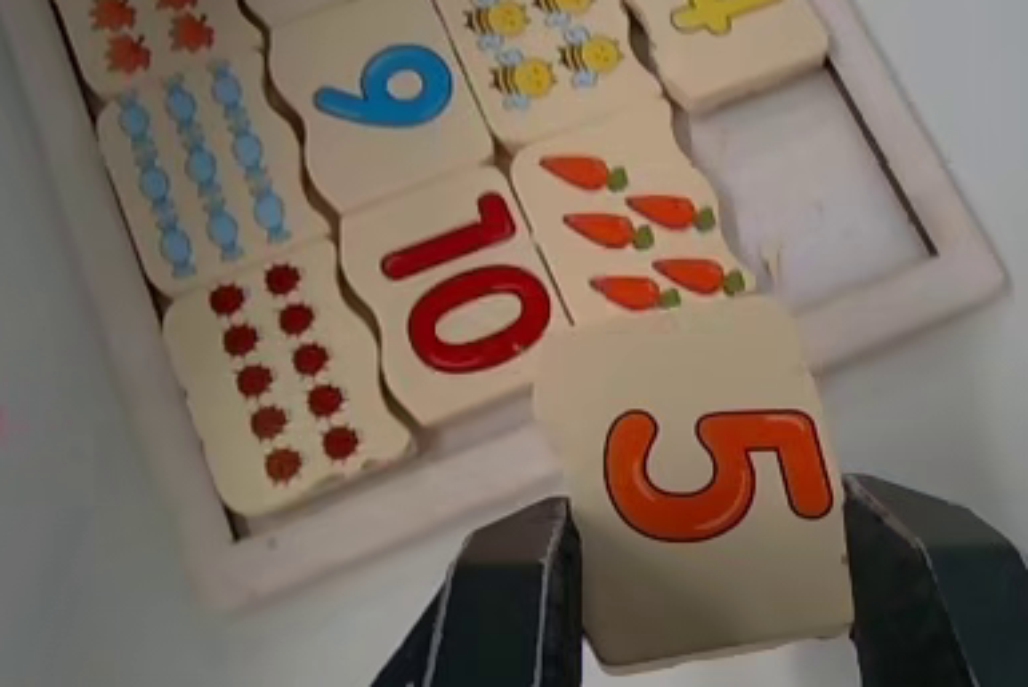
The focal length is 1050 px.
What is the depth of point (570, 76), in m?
0.165
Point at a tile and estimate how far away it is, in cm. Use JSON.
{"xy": [679, 421], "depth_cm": 10.1}
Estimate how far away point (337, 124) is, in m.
0.162
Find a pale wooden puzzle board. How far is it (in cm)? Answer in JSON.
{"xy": [799, 156], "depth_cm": 16.5}
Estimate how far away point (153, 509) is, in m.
0.152
